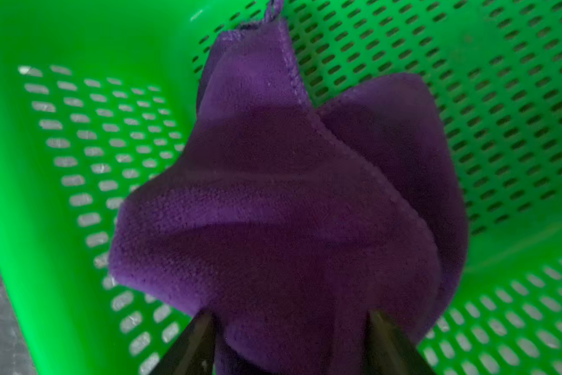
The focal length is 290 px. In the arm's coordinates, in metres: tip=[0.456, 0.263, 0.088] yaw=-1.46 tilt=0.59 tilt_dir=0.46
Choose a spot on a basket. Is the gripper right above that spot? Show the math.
Basket: at (547, 91)
Going straight down, the gripper lands at: (288, 330)
Offset right in the image ≈ 0.118 m
Offset up in the image ≈ 0.092 m
Image right, in the arm's axes = (cos(yaw), sin(yaw)) = (cos(-1.46), sin(-1.46)) = (0.111, -0.994)
Image up, in the arm's axes = (-sin(yaw), cos(yaw)) = (0.994, 0.111)
Move = offset right × image right + offset up × image up = 0.118 × (0.111, -0.994) + 0.092 × (0.994, 0.111) = (0.105, -0.107) m
Goal = tip + move = (0.456, 0.263) + (0.105, -0.107) = (0.561, 0.156) m
Length of the move = √(0.105² + (-0.107)²) = 0.150 m
Lined up (within 0.02 m)? 0.150 ≥ 0.02, so no
